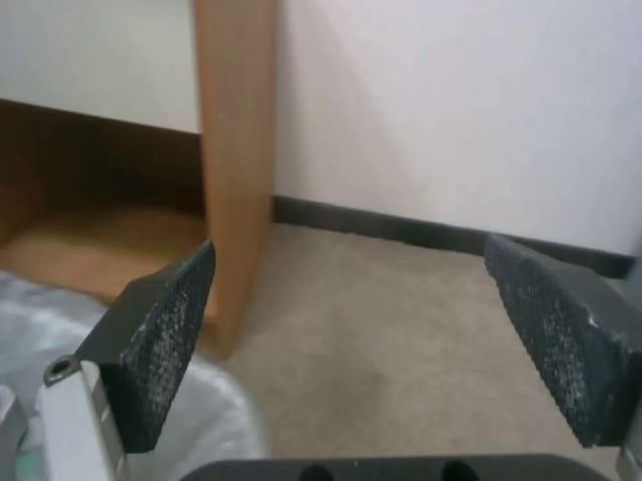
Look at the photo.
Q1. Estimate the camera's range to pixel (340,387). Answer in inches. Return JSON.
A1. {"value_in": 20.7}

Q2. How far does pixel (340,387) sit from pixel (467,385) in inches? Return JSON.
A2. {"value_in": 8.7}

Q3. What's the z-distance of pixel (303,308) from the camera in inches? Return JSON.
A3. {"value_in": 24.8}

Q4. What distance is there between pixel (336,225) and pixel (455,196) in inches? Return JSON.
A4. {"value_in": 11.1}

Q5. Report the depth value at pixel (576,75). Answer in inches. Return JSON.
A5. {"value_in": 24.2}

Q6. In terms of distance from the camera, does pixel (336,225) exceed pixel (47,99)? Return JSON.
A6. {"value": true}

